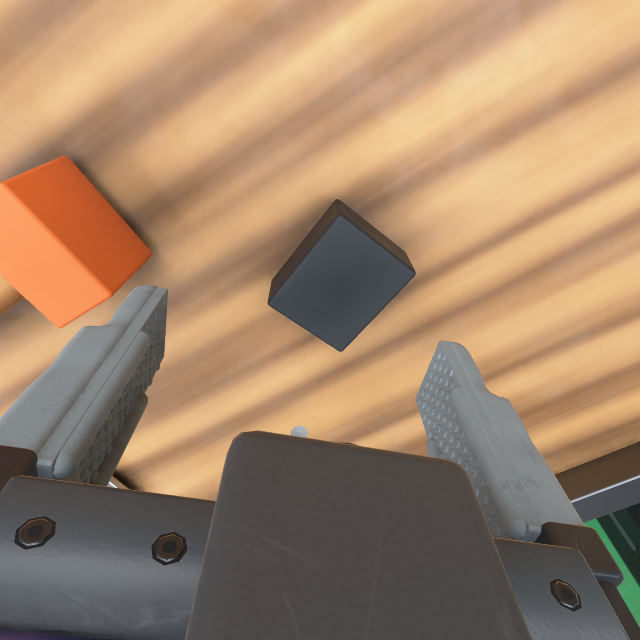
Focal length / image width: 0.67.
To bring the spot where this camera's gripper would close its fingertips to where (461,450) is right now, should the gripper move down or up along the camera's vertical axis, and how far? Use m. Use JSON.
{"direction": "down", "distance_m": 0.027}

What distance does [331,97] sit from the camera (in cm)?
20.4

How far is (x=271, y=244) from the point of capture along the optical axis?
0.784 feet

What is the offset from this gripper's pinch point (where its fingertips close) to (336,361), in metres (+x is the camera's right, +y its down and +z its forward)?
(0.017, 0.016, 0.120)

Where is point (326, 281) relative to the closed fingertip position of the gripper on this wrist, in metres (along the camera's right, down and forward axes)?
(0.010, -0.029, 0.060)

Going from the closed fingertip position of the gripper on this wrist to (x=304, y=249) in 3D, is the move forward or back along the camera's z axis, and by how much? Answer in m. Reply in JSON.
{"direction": "forward", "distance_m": 0.062}

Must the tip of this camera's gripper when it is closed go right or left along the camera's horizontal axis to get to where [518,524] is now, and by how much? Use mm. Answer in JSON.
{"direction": "right", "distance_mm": 49}

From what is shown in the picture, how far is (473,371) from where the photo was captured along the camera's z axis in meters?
0.141

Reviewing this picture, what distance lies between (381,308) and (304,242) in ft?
0.173

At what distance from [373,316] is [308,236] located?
0.177ft

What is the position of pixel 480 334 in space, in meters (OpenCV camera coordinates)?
(0.099, 0.009, 0.270)

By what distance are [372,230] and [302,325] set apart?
0.060m

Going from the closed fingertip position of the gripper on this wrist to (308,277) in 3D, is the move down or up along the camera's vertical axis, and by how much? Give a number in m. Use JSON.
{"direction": "up", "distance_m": 0.031}

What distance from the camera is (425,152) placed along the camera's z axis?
0.712 ft

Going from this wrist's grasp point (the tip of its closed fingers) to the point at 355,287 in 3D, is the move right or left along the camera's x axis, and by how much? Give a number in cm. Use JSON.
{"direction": "right", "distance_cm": 2.4}

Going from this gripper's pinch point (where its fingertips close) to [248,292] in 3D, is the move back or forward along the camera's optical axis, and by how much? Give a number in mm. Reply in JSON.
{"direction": "forward", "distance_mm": 95}

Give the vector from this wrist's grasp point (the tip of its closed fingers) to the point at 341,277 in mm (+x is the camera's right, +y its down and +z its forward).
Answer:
(17, -31, 59)

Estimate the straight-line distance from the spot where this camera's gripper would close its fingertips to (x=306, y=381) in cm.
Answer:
13.1

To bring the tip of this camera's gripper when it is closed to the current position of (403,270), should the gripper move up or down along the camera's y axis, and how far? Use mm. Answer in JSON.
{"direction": "up", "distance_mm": 34}

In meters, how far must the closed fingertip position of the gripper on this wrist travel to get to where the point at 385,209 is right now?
0.108
